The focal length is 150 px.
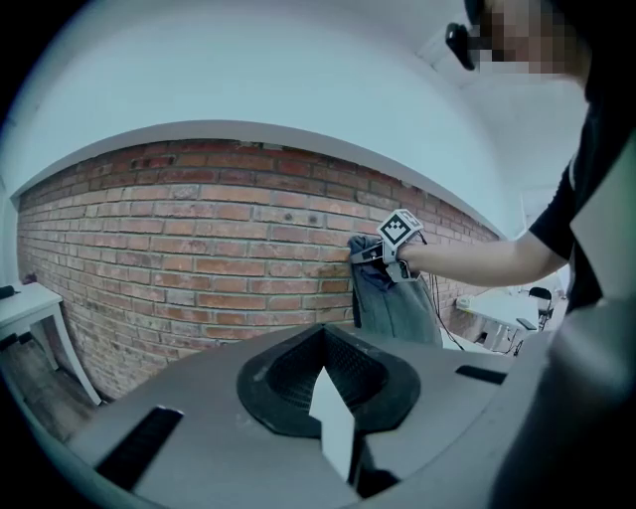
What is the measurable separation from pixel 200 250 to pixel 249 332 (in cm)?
32.2

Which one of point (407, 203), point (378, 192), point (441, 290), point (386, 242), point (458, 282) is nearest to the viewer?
point (386, 242)

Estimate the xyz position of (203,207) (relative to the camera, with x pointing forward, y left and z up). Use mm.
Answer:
(395, 369, 144)

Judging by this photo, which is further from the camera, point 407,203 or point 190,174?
point 407,203

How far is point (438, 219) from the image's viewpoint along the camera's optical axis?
0.719m

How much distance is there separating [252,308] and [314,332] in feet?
1.457

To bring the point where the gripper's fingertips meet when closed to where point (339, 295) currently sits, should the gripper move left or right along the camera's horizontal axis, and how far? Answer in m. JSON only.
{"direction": "right", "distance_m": 0.066}

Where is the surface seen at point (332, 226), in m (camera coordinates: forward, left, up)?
(0.527, -0.045, 0.095)

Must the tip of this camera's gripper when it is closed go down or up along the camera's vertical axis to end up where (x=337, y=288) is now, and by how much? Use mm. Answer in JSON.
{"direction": "down", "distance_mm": 81}

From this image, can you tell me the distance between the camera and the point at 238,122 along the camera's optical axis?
0.956 feet

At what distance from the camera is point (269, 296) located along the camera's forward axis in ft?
1.557

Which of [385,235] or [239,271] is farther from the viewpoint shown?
[239,271]

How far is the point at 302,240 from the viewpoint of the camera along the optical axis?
0.498m

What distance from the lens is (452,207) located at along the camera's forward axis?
766 millimetres

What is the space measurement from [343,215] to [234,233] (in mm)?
379

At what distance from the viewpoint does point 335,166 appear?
1.686 ft

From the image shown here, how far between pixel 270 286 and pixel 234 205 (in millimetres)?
289

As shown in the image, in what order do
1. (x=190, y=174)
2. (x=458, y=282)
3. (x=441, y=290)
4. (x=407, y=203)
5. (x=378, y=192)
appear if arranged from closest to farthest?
(x=190, y=174) → (x=378, y=192) → (x=407, y=203) → (x=441, y=290) → (x=458, y=282)

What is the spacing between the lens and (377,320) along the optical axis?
0.349 m

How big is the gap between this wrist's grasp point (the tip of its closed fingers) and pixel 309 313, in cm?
44.5

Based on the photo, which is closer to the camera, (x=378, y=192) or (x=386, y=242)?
(x=386, y=242)

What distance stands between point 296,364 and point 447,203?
1.115 meters

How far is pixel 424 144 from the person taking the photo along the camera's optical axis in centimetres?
45.5

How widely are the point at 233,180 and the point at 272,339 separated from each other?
1.658 feet

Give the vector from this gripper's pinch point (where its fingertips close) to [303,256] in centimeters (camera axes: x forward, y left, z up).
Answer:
(39.2, 6.3, 3.9)

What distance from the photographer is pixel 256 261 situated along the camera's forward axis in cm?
45.7

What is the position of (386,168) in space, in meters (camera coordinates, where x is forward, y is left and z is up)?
(0.492, -0.248, 0.316)
